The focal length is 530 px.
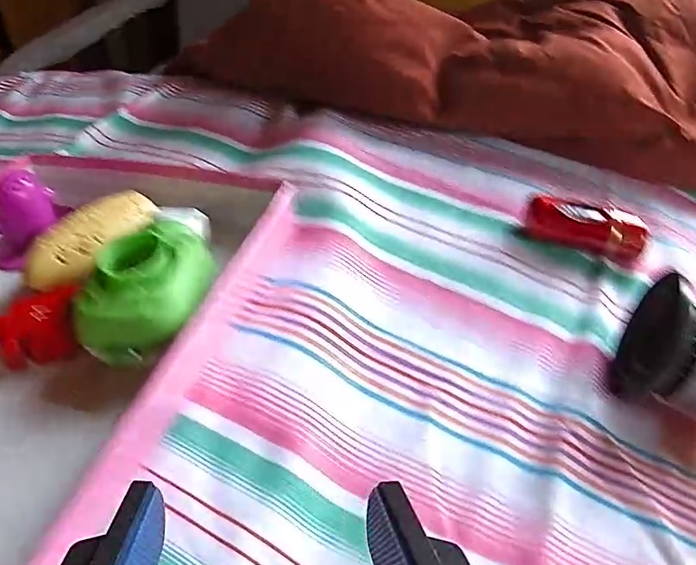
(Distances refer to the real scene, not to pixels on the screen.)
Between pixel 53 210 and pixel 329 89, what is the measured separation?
7.77 inches

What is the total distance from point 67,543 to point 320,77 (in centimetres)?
31.8

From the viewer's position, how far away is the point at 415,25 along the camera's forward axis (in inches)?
13.08

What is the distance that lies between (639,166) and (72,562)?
14.82 inches

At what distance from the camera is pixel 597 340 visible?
0.228 metres

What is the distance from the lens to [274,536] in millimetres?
157

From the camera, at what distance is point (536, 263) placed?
0.863 feet

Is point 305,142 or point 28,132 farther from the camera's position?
point 28,132

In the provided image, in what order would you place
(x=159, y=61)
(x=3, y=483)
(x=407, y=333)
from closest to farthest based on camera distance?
(x=3, y=483) → (x=407, y=333) → (x=159, y=61)

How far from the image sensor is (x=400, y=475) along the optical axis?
177 mm

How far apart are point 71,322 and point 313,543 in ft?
0.448

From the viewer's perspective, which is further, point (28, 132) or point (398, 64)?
point (28, 132)

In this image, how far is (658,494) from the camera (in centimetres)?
17.5

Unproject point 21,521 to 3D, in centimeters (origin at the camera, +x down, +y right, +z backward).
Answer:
(8.4, -11.6, -14.9)

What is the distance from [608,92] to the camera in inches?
11.98

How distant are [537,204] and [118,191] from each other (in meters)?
0.225

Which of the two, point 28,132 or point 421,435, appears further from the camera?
point 28,132

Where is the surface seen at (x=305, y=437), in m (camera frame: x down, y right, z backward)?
(0.056, -0.015, -0.185)

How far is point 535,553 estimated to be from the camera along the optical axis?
15.8 cm

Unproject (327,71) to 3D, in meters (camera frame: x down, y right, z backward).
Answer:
(-0.144, -0.010, -0.342)

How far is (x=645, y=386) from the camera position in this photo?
0.186 m

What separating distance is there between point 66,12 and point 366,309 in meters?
1.403

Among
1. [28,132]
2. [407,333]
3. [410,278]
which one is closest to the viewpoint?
[407,333]
